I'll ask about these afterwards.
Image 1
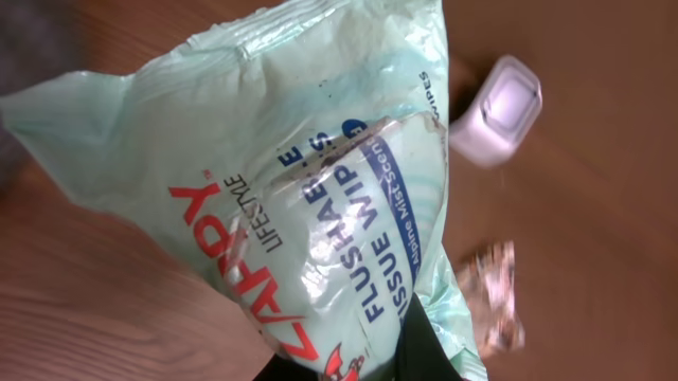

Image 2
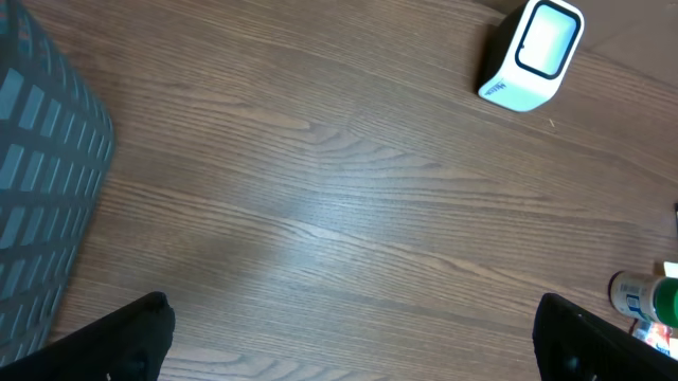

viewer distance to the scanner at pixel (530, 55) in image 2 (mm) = 432
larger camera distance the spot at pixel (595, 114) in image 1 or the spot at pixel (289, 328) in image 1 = spot at pixel (595, 114) in image 1
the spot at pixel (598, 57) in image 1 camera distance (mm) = 464
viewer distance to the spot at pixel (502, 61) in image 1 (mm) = 488
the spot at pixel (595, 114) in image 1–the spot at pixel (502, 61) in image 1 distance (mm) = 198
